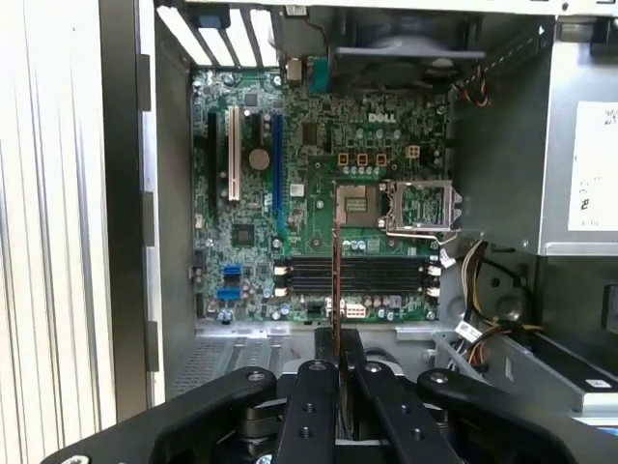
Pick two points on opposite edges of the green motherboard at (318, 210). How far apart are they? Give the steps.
Actual size ≈ 22.7 cm
Endpoints: (317, 321), (320, 91)
Size in pixels = √((320 − 317)² + (321 − 91)²) = 230 px
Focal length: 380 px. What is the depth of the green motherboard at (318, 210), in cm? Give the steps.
Distance = focal length × actual size / size in pixels = 380 × 22.7 / 230 = 37.5 cm
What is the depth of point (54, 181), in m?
0.375
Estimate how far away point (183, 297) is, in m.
0.350
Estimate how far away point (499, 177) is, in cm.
28.7
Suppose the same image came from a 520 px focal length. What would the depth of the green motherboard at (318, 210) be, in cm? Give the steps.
Distance = focal length × actual size / size in pixels = 520 × 22.7 / 230 = 51.3 cm
